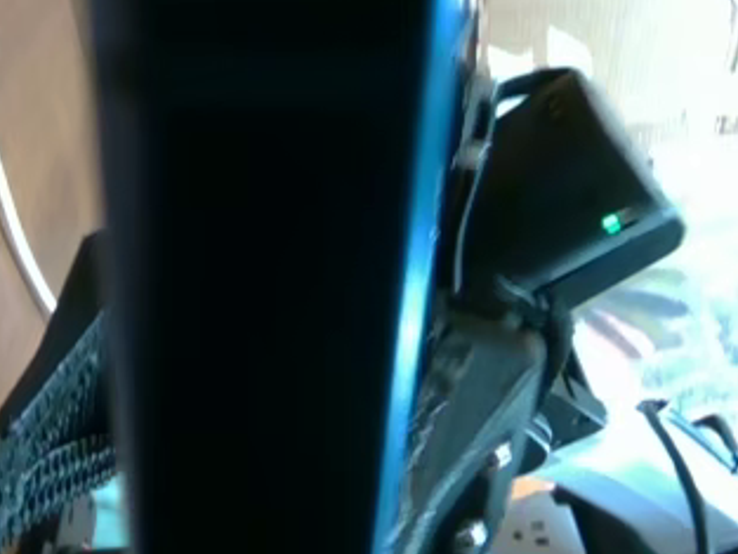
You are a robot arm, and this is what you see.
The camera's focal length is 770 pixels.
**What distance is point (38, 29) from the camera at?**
~65.3 centimetres

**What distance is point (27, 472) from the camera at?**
~14.7 centimetres

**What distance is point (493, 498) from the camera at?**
~17.6 centimetres

